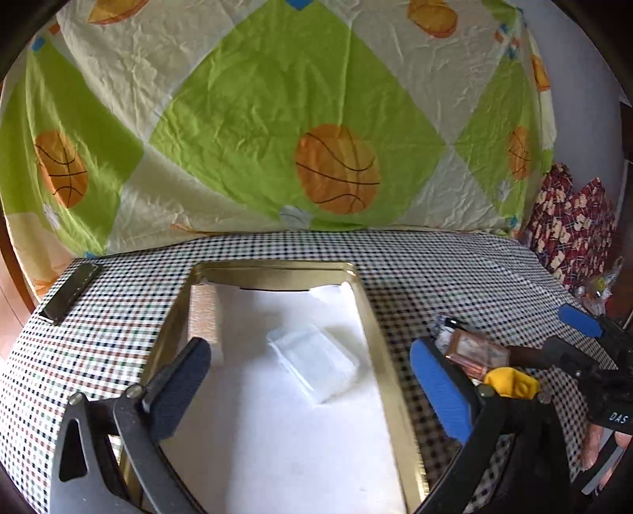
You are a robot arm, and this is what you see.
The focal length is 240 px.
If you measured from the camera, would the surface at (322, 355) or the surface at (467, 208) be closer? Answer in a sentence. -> It looks like the surface at (322, 355) is nearer.
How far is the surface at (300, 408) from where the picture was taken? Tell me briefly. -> 18.3 cm.
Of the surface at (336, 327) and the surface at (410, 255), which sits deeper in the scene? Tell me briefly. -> The surface at (410, 255), I'd say.
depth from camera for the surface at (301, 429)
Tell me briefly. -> Maybe 16.6 cm.
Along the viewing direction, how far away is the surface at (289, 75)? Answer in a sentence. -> I'd say 26.8 cm.
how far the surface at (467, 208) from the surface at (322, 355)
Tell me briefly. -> Straight line: 50.6 cm.
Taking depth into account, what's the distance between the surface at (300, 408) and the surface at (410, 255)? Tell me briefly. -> About 33.8 cm.
